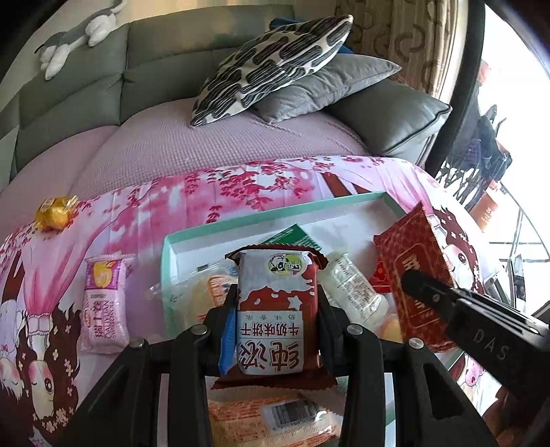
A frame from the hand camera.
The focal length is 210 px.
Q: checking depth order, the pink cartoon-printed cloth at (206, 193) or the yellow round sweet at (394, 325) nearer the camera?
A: yellow round sweet
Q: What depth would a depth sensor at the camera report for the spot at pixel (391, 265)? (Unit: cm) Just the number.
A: 15.5
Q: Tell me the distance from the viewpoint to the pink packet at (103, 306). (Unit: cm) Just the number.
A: 13.6
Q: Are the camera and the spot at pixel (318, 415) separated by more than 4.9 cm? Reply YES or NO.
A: YES.
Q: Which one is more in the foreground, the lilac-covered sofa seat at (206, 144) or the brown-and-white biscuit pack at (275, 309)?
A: brown-and-white biscuit pack
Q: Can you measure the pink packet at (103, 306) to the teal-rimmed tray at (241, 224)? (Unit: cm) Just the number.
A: 16.4
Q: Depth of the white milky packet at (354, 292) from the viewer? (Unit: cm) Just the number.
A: 17.7
